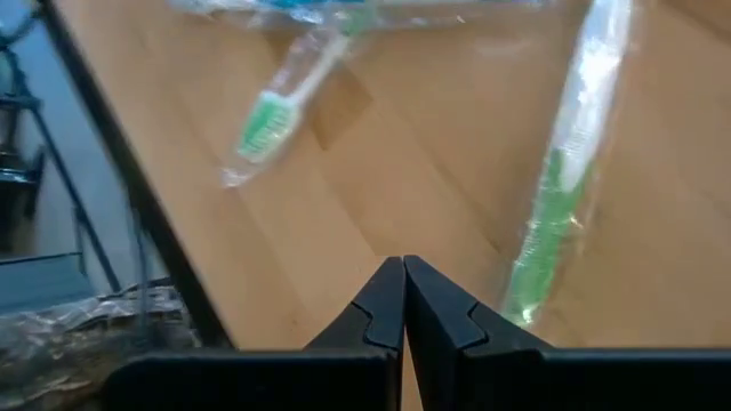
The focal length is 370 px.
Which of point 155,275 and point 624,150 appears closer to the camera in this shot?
point 624,150

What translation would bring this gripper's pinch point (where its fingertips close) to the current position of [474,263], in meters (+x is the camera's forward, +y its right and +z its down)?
(0.024, 0.026, 0.002)

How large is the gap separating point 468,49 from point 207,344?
0.602 ft

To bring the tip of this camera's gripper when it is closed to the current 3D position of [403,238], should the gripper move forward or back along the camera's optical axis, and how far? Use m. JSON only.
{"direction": "forward", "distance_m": 0.035}

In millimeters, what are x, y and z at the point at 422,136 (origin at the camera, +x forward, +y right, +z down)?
(139, 18, -26)

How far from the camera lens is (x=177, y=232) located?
0.205m

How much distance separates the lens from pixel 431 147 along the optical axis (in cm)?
13.8

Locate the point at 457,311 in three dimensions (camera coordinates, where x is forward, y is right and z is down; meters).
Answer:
(0.071, 0.016, 0.020)

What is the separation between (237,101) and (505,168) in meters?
0.130

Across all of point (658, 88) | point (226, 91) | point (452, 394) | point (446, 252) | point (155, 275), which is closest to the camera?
point (452, 394)

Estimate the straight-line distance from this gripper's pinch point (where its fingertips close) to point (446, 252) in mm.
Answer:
33

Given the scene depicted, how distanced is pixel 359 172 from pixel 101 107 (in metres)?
0.192

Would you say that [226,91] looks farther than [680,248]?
Yes

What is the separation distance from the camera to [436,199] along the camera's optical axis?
138 mm

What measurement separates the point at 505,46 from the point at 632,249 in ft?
0.250

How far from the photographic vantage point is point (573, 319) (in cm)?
11.9

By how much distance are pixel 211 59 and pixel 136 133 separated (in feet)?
0.239

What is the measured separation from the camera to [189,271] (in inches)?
7.94

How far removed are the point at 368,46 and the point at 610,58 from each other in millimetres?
84

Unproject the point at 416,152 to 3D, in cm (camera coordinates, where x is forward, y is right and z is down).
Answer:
(14.0, 1.6, -2.0)

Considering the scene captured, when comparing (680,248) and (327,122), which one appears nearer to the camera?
(680,248)

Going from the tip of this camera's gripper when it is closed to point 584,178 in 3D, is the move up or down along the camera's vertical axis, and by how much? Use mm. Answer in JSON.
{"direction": "up", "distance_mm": 27}

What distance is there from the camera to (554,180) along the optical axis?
11.8cm

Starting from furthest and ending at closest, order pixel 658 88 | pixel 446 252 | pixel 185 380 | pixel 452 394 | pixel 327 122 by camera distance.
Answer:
pixel 327 122
pixel 446 252
pixel 658 88
pixel 452 394
pixel 185 380

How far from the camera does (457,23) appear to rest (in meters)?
0.131

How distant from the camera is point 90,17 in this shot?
0.233 metres

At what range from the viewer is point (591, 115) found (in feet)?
0.373
